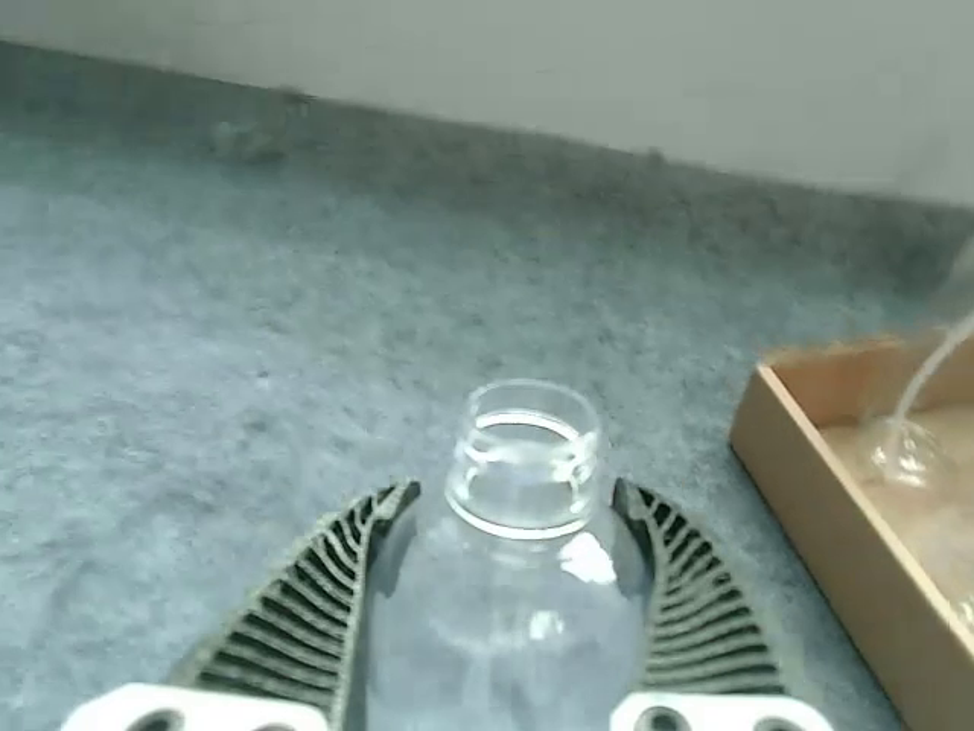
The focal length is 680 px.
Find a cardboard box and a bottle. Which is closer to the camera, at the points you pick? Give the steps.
Cardboard box: at (857, 526), depth ~ 20.5 cm
Bottle: at (519, 547), depth ~ 10.2 cm
Comparison: 10.2 < 20.5
Answer: bottle
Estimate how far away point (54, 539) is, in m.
0.225
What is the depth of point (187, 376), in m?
0.280
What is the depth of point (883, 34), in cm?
36.8
